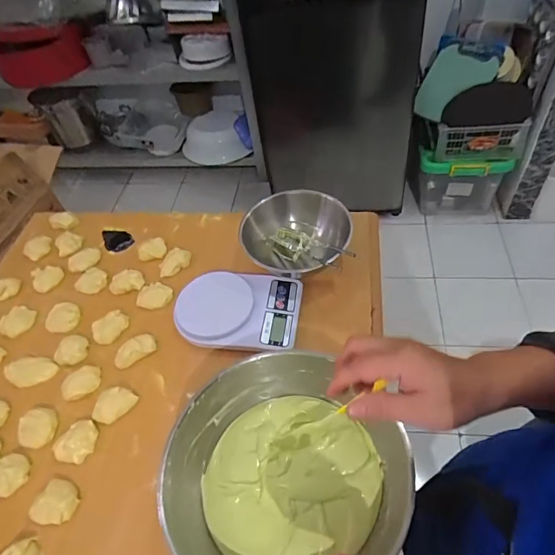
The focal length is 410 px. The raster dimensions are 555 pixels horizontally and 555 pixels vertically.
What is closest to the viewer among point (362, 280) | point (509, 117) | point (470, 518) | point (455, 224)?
point (470, 518)

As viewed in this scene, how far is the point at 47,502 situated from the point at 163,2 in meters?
1.782

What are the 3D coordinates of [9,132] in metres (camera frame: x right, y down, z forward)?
(-1.320, -0.718, 2.131)

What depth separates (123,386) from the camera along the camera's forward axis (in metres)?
0.635

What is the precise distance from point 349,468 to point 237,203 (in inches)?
71.87

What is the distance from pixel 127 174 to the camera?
2.265m

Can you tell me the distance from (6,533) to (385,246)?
1.459 m

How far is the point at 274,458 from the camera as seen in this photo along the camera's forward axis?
491 millimetres

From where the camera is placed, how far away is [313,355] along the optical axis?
516 mm

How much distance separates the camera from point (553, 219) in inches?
69.06

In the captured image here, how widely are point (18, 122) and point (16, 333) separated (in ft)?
5.907

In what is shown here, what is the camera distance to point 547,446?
292 millimetres

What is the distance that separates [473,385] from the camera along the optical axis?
29.9 centimetres

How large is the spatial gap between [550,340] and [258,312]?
0.418 m

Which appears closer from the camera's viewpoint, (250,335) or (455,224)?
(250,335)

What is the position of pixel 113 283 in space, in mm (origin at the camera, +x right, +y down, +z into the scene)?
(-286, 12, 743)

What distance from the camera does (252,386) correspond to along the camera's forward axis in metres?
0.539

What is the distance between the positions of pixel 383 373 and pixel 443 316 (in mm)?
1459

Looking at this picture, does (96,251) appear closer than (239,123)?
Yes

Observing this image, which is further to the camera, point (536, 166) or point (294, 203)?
point (536, 166)

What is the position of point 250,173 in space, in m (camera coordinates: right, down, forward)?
(-0.127, -0.505, 2.030)

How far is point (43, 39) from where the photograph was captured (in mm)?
1756

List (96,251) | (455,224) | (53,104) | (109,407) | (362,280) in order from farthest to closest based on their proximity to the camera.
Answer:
(53,104) > (455,224) > (96,251) > (362,280) > (109,407)
